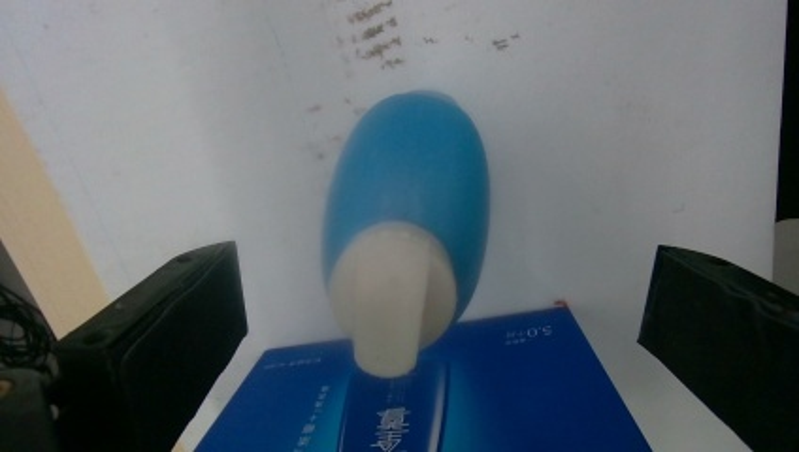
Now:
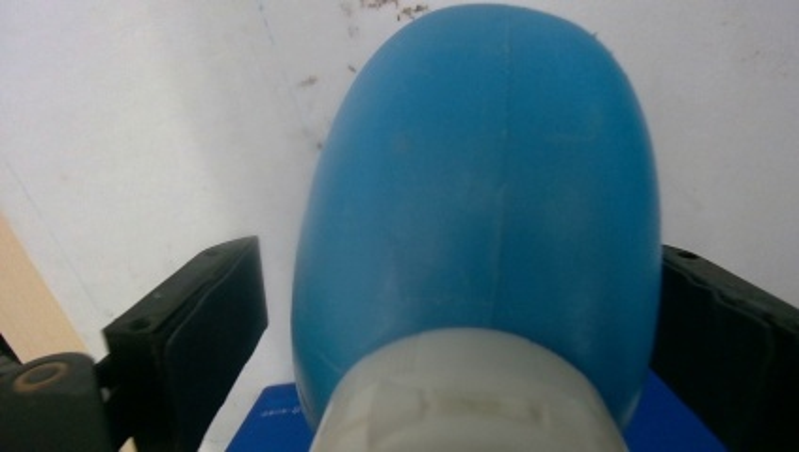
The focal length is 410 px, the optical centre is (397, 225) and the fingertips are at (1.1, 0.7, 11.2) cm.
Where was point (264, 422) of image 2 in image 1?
[266, 375]
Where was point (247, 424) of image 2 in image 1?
[250, 377]
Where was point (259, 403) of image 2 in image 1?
[260, 361]
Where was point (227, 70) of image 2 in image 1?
[252, 97]
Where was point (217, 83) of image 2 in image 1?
[244, 106]
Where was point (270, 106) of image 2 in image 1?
[285, 125]
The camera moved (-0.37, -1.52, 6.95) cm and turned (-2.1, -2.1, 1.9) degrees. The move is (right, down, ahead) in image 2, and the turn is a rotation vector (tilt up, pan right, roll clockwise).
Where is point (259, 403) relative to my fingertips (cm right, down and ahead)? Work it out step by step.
In image 1: (260, 361)
Lens distortion: small
Without the rotation = (260, 361) rotated by (2.1, 2.1, -1.9) degrees = (282, 347)
Disparity in y = 347 - 403 = -56 px
Pixels from centre = 347 - 225 = 122 px
Depth = (focal length * move down - pixels from centre * move ahead) / disparity = (410 * (-1.52) - 122 * 6.95) / (-56) = (-623.2 - 847.9) / (-56) = -1471.1 / (-56) = 26.3 cm
Right of the camera ≈ -8.9 cm
Down from the camera ≈ 11.5 cm
From the fingertips = (right, down, depth) - fingertips = (-8.9, 11.5, 26.3) - (1.1, 0.7, 11.2) = (-10.0, 10.8, 15.1) cm
Would the fingertips close on that exact spot? no
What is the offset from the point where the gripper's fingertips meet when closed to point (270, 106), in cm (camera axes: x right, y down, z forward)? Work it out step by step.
In image 1: (285, 125)
Lens distortion: small
Without the rotation = (285, 125) rotated by (2.1, 2.1, -1.9) degrees = (297, 113)
Disparity in x = 297 - 270 = 27 px
Pixels from centre = 297 - 397 = -100 px
Depth = (focal length * move right - pixels from centre * move ahead) / disparity = (410 * (-0.37) - (-100) * 6.95) / 27 = (-151.7 - (-695)) / 27 = 543.3 / 27 = 20.1 cm
Right of the camera = (x - centre x) * depth / focal length = (270 - 397) * 20.1 / 410 = -6.2 cm
Down from the camera = (y - centre y) * depth / focal length = (106 - 225) * 20.1 / 410 = -5.8 cm
From the fingertips = (right, down, depth) - fingertips = (-6.2, -5.8, 20.1) - (1.1, 0.7, 11.2) = (-7.3, -6.5, 8.9) cm
Would the fingertips close on that exact spot? no
